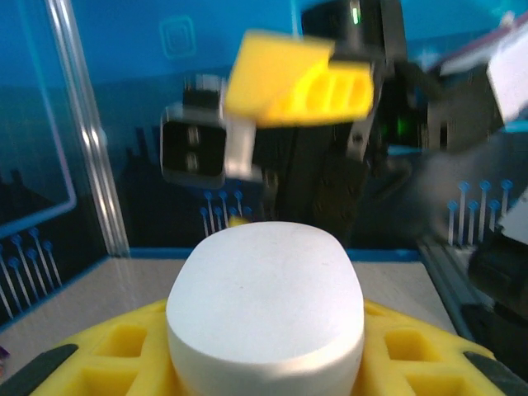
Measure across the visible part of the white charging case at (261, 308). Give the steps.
Real span ≈ 3.7 cm
Edges: (167, 308), (363, 308)
Apparent span = 363 - 167 = 196 px
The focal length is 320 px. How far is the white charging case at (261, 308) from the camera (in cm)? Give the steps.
Depth = focal length · real span / apparent span = 320 · 3.7 / 196 = 6.0 cm
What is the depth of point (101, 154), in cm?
77.4
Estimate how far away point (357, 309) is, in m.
0.060
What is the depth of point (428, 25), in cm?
56.7
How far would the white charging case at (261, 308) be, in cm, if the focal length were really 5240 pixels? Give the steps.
Depth = focal length · real span / apparent span = 5240 · 3.7 / 196 = 98.9 cm
